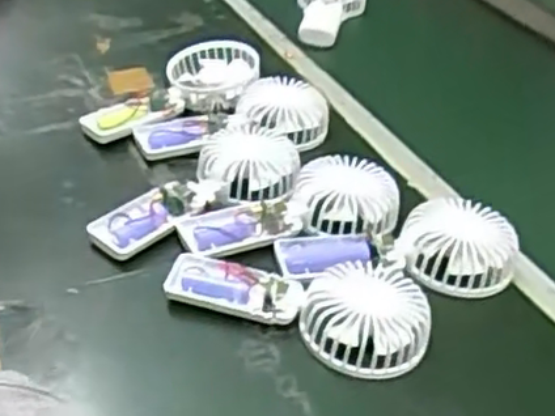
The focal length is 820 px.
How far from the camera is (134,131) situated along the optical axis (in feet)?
2.40

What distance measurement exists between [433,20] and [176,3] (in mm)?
343

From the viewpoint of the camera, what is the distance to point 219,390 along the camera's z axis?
541mm

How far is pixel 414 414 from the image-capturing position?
1.741 feet

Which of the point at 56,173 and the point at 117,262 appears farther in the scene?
the point at 56,173

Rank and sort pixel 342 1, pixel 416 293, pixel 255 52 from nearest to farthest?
pixel 416 293 < pixel 255 52 < pixel 342 1

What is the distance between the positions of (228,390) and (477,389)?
0.545ft

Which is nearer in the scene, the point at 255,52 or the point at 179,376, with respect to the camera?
the point at 179,376

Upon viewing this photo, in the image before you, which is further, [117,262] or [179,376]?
[117,262]

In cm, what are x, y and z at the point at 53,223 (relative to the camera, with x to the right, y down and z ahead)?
(-18.1, 1.2, 65.3)

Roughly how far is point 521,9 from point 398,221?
773mm

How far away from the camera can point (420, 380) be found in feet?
1.82

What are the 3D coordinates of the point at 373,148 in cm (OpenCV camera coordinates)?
(8.8, -5.4, 76.0)

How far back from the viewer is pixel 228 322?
577 mm

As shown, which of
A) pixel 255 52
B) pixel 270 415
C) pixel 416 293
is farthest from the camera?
pixel 255 52

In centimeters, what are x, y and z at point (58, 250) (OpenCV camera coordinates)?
(-17.0, 3.3, 62.6)

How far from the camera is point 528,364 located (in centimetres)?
58.2

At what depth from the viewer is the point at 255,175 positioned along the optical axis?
27.08 inches

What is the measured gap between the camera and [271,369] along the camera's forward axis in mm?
555

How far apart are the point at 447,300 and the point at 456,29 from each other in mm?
578

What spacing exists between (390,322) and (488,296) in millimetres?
113

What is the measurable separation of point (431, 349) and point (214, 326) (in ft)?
0.50

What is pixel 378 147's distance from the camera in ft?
2.50
